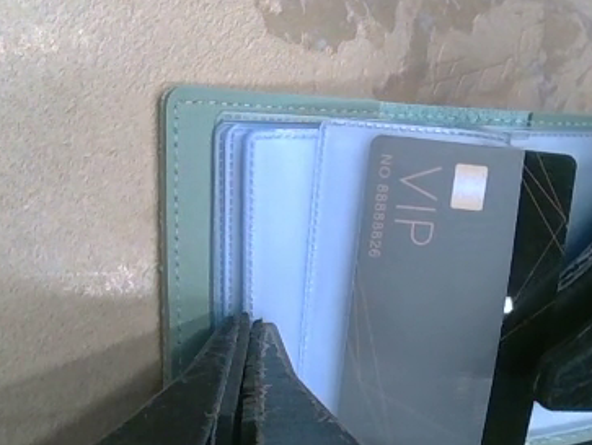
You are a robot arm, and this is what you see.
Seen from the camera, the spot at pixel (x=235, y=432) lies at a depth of 0.086 m.
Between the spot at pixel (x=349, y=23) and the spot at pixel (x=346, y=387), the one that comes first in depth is the spot at pixel (x=346, y=387).
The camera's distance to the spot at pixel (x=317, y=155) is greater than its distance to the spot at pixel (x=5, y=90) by 0.032 m.
